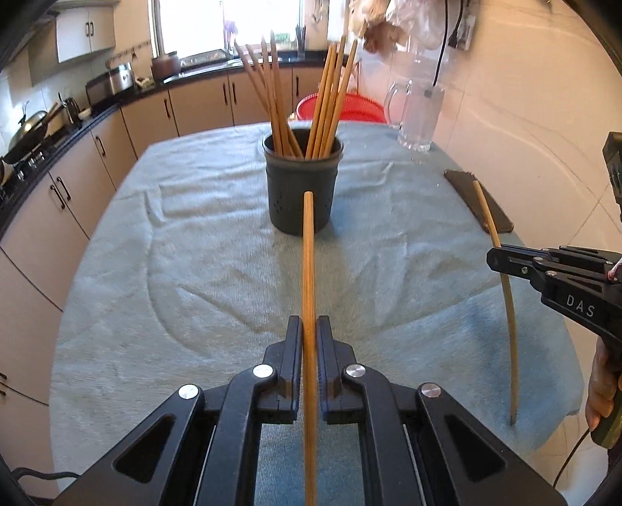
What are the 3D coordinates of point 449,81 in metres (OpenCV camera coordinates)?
(0.399, -0.498, 0.482)

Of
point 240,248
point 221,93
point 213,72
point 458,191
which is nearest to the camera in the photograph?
point 240,248

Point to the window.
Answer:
[228,21]

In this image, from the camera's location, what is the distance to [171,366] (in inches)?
6.84

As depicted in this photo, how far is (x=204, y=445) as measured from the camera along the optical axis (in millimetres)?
55

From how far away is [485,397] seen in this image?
0.516 feet

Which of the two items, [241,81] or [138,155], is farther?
[138,155]

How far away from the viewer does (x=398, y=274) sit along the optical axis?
251 mm

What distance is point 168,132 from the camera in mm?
1193

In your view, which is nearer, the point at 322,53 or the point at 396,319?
the point at 396,319

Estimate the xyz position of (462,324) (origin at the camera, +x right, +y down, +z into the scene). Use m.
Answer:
(0.159, 0.074, 0.210)

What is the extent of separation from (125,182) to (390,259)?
1.589ft

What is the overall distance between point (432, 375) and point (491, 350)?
8.3cm

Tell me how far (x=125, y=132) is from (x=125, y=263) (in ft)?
4.815

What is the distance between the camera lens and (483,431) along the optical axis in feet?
0.134

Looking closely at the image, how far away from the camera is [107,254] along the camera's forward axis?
24.7 centimetres

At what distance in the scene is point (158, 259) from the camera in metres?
0.248

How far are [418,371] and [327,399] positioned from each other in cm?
15.6
